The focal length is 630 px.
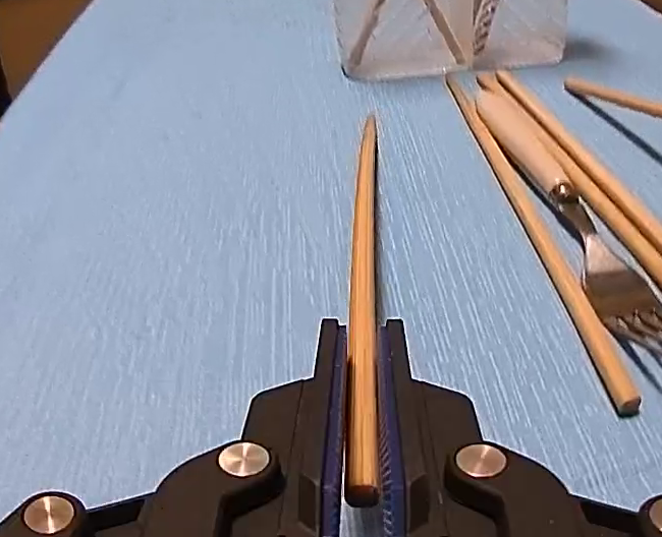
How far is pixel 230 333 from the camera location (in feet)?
0.634

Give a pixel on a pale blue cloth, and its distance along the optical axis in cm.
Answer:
(160, 180), 27.5 cm

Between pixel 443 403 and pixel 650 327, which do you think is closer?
pixel 443 403

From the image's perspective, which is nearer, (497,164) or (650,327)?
(650,327)

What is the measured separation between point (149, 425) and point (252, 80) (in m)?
0.250

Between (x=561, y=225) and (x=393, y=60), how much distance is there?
0.169 m

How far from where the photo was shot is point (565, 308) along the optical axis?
0.609 feet

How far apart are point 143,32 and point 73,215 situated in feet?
0.916

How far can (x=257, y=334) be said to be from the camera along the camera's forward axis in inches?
7.56

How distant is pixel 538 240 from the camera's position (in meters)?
0.208

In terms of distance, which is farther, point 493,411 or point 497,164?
point 497,164

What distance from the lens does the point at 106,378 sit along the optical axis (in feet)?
0.592

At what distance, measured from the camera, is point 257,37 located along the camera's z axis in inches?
16.88

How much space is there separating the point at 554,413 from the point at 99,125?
0.285m

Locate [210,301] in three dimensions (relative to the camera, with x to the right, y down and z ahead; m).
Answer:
(-0.040, 0.011, 0.207)

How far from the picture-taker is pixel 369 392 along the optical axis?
0.123m

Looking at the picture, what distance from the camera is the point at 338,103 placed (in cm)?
32.4

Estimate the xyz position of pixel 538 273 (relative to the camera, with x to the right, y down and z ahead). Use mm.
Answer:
(69, 3, 201)
